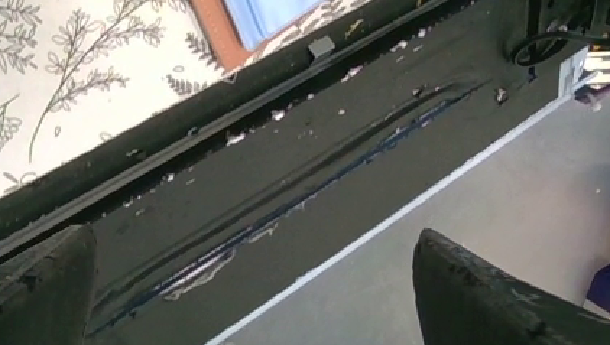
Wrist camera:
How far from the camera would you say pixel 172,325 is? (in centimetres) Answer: approximately 33.7 centimeters
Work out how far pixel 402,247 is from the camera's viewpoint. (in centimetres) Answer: approximately 44.7 centimeters
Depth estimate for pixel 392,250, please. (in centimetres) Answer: approximately 44.0 centimeters
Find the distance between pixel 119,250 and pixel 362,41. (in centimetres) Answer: approximately 16.8 centimeters
